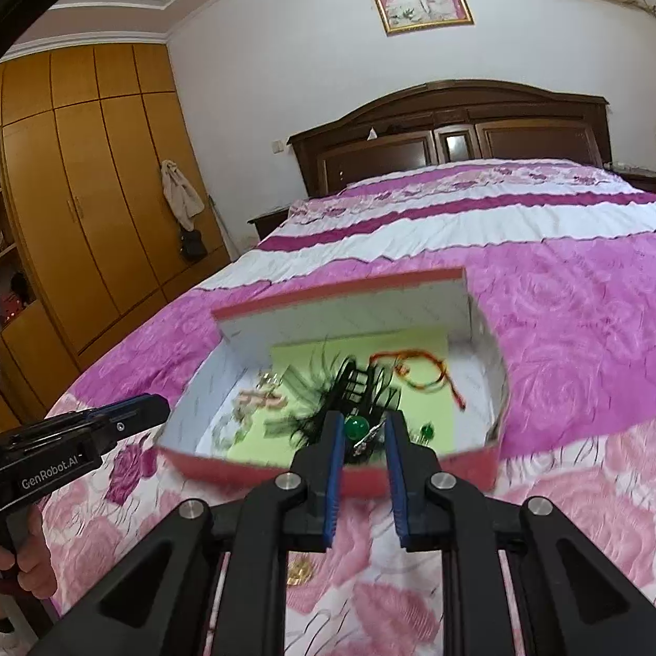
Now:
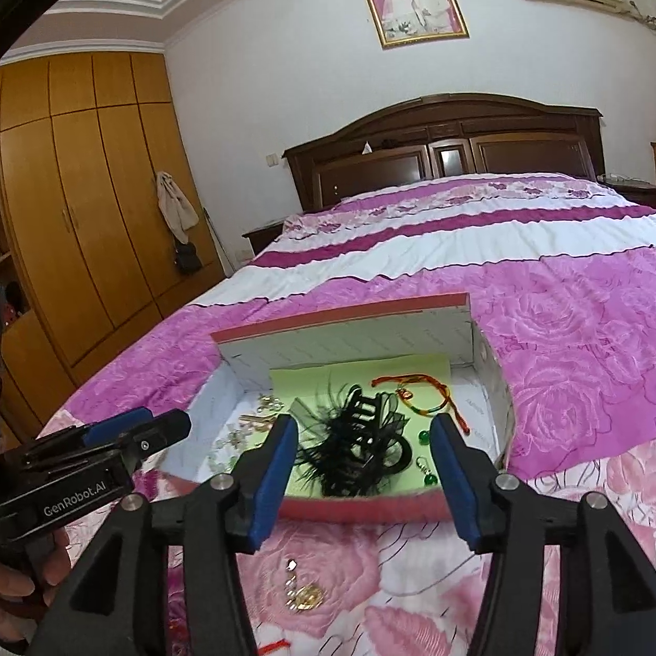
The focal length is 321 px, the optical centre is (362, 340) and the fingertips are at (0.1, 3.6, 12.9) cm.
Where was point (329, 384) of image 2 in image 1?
[323, 355]
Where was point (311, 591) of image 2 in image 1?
[301, 565]
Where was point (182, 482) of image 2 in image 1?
[179, 456]
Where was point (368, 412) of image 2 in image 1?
[361, 384]
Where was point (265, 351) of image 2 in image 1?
[264, 328]
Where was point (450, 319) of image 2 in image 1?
[447, 294]
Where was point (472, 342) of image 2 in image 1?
[469, 317]
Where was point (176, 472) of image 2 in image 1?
[173, 447]
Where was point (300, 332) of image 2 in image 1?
[298, 308]
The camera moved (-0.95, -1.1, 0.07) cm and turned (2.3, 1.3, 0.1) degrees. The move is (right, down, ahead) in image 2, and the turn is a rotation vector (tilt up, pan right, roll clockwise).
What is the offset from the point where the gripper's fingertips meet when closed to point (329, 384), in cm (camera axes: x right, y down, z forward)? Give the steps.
Match in image 1: (323, 355)
Lens distortion: too large to triangulate
Estimated depth ≈ 32.7 cm
Right of the camera = (x - centre x) * depth / focal length = (329 - 362) * 32.7 / 321 = -3.4 cm
Down from the camera = (y - centre y) * depth / focal length = (384 - 340) * 32.7 / 321 = 4.5 cm
From the fingertips = (right, down, depth) - fingertips = (-3.4, 4.5, 32.7) - (0.1, 3.6, 12.9) = (-3.5, 0.9, 19.8) cm
If I closed now, would that point be between the fingertips? no
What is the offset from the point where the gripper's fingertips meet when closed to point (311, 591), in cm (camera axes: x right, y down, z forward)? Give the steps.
Match in image 1: (301, 565)
Lens distortion: large, but it has little effect on this depth
With the camera's turn undone = (301, 565) rotated by (-2.3, -1.3, -0.1) degrees = (292, 586)
Disparity in x = 292 - 311 = -19 px
Pixels from centre = 292 - 362 = -70 px
Depth = (focal length * move right - pixels from centre * move ahead) / disparity = (321 * (-0.95) - (-70) * 0.07) / (-19) = (-304.95 - (-4.9)) / (-19) = -300.05 / (-19) = 15.8 cm
Right of the camera ≈ -3.3 cm
Down from the camera ≈ 16.2 cm
From the fingertips = (right, down, depth) - fingertips = (-3.3, 16.2, 15.8) - (0.1, 3.6, 12.9) = (-3.4, 12.6, 2.9) cm
If I closed now, would that point be between the fingertips? no
